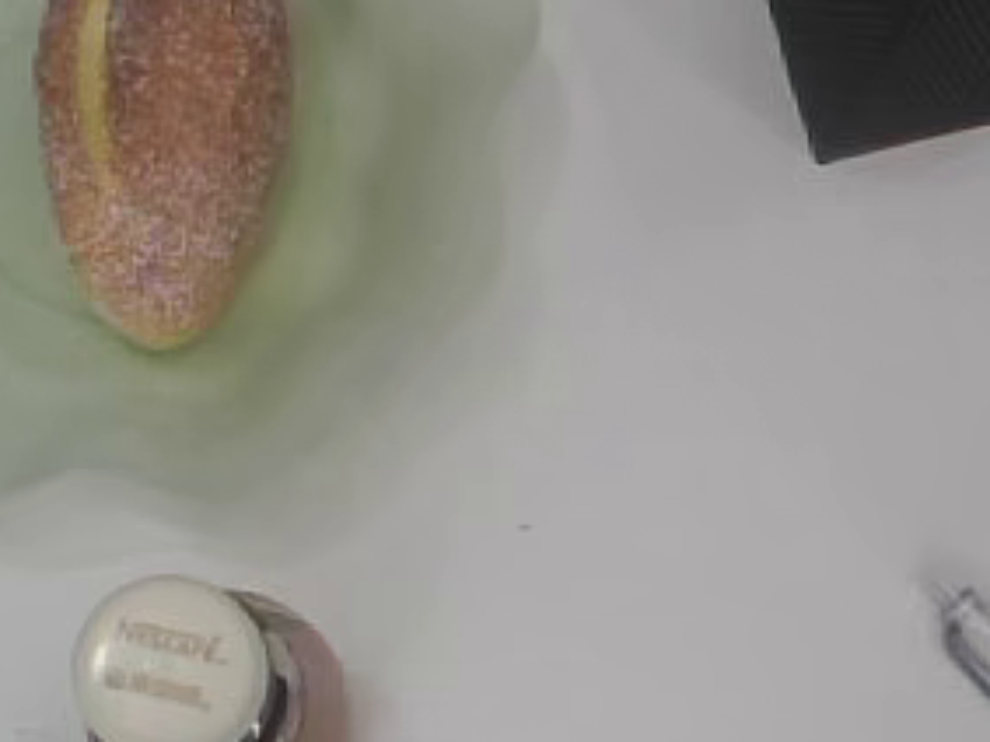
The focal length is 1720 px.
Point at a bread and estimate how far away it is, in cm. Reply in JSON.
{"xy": [166, 61], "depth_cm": 41.1}
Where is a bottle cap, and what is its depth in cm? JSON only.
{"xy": [173, 663], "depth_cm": 28.6}
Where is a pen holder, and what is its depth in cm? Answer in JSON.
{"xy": [921, 22], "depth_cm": 40.3}
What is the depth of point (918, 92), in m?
0.450
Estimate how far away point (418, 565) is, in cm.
46.1
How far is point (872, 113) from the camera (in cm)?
45.6
